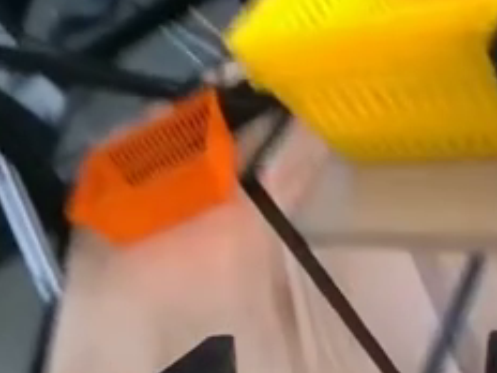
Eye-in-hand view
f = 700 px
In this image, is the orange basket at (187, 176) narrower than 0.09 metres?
No
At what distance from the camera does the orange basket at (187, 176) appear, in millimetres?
Roughly 628 millimetres
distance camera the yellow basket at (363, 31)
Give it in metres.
Roughly 0.231 metres
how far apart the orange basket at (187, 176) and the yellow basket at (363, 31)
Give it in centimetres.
Roughly 41.5 centimetres
